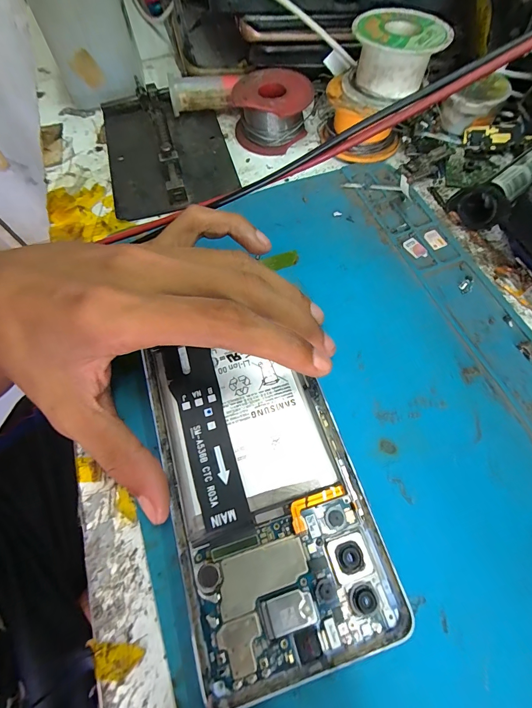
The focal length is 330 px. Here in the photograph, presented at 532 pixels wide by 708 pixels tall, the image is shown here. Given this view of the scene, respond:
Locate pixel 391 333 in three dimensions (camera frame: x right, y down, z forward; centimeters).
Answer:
(6.4, -1.0, 16.8)

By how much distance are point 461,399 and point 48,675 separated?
1.274 feet

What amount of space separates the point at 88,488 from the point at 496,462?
0.170 meters

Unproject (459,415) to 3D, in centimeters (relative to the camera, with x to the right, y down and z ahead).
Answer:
(8.6, 2.7, 14.6)

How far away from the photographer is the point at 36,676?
0.275 metres

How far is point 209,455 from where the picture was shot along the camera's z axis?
13.1 cm

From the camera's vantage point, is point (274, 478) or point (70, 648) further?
point (70, 648)

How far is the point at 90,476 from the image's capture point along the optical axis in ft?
0.457

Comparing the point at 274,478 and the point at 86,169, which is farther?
the point at 86,169

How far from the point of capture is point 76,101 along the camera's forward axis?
247mm

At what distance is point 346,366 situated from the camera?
0.157 metres

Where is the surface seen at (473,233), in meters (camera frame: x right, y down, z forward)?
(0.120, -0.070, 0.191)

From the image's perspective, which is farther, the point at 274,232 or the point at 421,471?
the point at 274,232

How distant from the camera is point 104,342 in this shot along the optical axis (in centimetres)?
11.0

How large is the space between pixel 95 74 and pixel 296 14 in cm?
13.9

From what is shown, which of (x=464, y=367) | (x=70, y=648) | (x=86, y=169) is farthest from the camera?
(x=70, y=648)

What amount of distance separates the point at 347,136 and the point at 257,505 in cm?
15.5

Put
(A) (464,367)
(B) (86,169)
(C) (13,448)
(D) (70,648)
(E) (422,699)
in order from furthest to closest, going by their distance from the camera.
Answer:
(C) (13,448) > (D) (70,648) > (B) (86,169) > (A) (464,367) > (E) (422,699)

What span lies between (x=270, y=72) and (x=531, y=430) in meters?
0.254

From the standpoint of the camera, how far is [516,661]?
11.2 cm

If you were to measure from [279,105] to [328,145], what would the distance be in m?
0.095

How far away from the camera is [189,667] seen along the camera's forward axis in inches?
4.39

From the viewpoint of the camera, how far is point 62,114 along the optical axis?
0.249 meters
